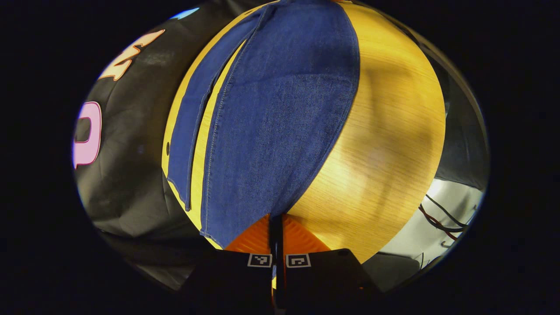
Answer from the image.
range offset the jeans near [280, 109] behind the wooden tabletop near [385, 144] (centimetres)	5
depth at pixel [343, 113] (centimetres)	10
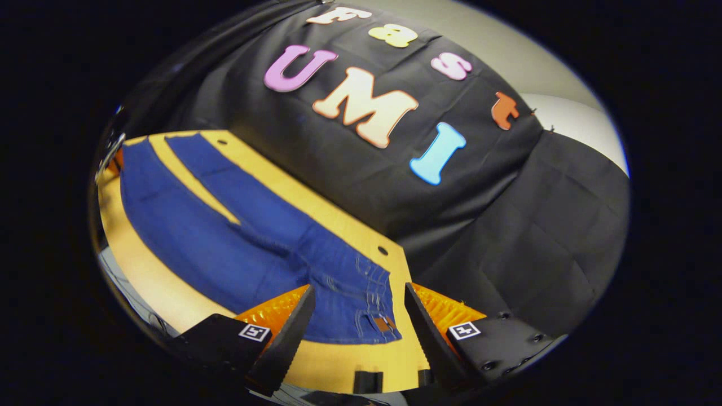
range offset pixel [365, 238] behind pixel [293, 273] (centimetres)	41
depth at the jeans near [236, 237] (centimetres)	32
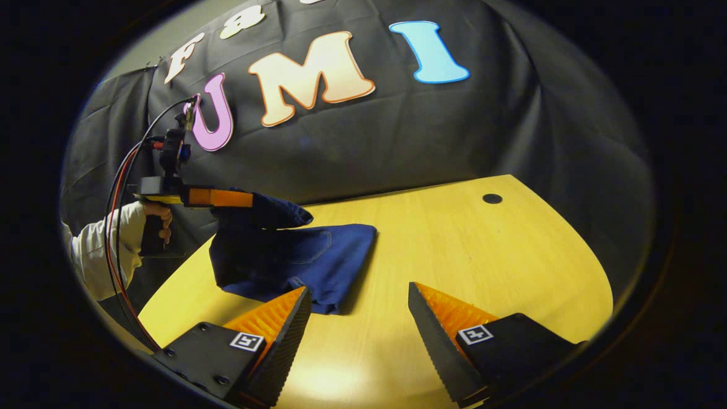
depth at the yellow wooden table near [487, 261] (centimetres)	27
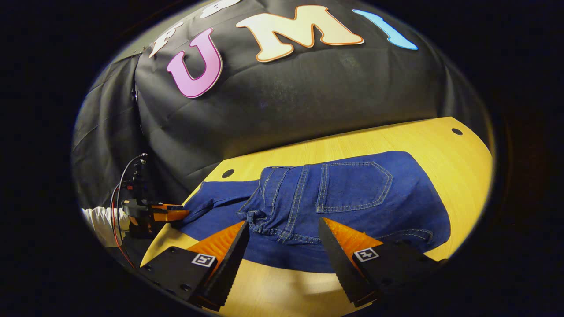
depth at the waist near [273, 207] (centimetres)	24
